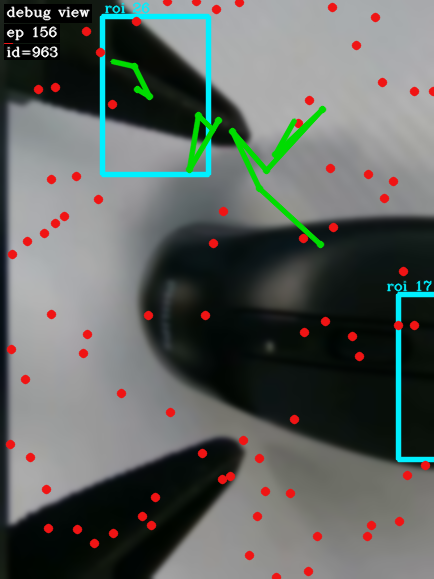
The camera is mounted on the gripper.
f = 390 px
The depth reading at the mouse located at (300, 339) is 9 cm.
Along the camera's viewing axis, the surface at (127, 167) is 17 cm out.
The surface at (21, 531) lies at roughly 8 cm from the camera.
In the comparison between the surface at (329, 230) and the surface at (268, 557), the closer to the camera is the surface at (329, 230).
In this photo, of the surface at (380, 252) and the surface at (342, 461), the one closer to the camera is the surface at (380, 252).
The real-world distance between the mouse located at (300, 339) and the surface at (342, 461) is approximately 5 cm.
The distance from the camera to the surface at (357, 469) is 12 cm.
